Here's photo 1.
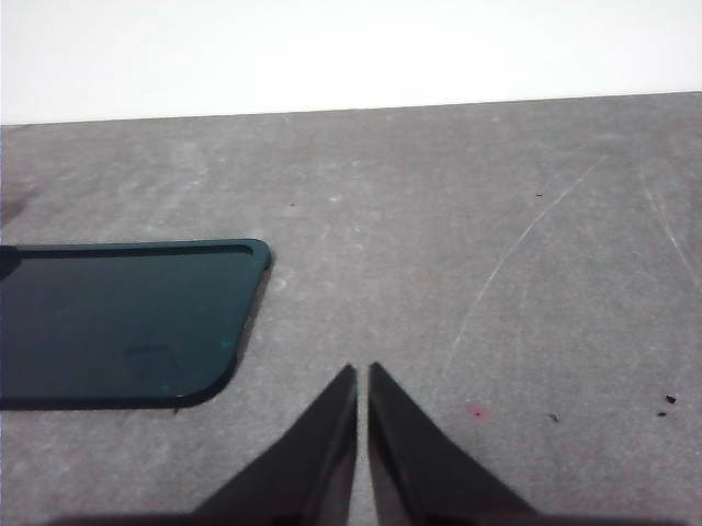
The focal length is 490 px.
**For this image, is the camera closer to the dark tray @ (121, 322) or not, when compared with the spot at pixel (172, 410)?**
nope

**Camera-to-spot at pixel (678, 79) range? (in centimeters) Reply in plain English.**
Somewhere near 65.1 centimetres.

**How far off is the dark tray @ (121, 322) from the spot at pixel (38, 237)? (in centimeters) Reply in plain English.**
That's roughly 17.6 centimetres.

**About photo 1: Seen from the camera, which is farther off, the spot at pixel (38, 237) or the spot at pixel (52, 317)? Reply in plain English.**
The spot at pixel (38, 237) is the more distant one.

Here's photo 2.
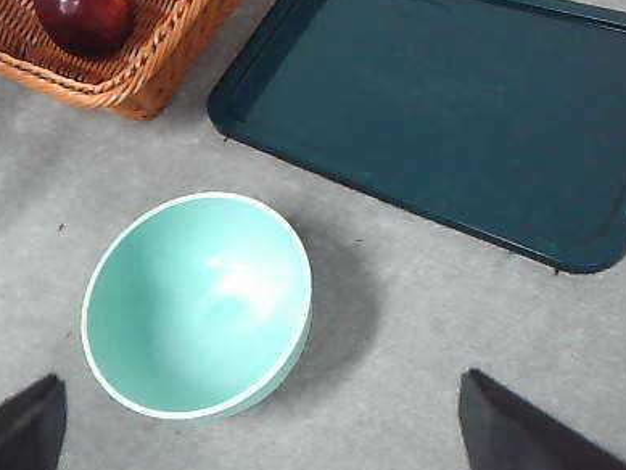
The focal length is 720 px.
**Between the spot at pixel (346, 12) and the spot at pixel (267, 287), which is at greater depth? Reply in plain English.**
The spot at pixel (346, 12) is further.

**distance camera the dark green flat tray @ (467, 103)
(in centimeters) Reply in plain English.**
About 43.4 centimetres from the camera.

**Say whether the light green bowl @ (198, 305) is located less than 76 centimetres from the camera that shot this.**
yep

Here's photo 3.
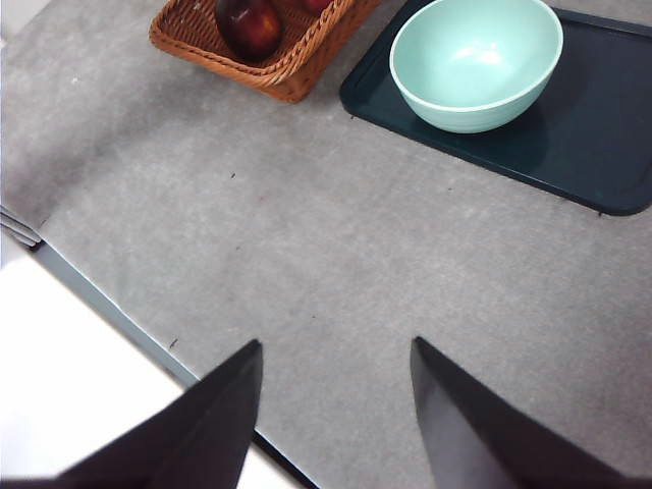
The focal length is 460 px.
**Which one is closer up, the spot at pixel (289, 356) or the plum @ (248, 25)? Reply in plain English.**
That would be the spot at pixel (289, 356).

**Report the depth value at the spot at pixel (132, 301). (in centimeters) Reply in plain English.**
Maybe 39.6 centimetres.

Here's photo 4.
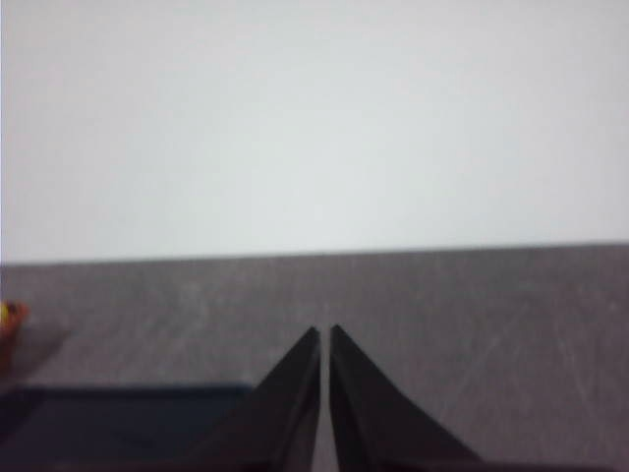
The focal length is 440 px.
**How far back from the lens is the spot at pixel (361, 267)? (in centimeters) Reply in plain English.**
That's 70.9 centimetres.

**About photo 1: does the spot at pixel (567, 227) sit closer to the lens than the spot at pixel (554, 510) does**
nope

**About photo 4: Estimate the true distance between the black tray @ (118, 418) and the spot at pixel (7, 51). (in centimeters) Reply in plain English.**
59.7 centimetres

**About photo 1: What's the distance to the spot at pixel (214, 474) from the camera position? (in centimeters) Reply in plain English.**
It's 23.1 centimetres away.

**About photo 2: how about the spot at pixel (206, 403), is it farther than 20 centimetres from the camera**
yep

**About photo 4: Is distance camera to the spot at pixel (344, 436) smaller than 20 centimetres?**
yep

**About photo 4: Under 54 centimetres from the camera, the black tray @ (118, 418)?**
yep

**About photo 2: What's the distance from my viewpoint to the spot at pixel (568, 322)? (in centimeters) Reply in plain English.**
About 36.6 centimetres.

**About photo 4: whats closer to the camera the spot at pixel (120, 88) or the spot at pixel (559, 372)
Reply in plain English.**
The spot at pixel (559, 372).

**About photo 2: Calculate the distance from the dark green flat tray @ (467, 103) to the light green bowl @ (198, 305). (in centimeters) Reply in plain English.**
Roughly 19.7 centimetres in a straight line.

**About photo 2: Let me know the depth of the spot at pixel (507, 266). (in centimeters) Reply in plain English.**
38.6 centimetres from the camera.

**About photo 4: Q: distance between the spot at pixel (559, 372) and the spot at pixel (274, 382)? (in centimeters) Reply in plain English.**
I get 45.5 centimetres.

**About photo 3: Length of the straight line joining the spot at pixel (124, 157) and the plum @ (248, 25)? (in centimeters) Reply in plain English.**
Somewhere around 18.4 centimetres.

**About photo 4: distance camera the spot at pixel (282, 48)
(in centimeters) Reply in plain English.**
Looks like 66.0 centimetres.

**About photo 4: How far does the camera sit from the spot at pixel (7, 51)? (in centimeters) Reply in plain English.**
Somewhere near 67.7 centimetres.

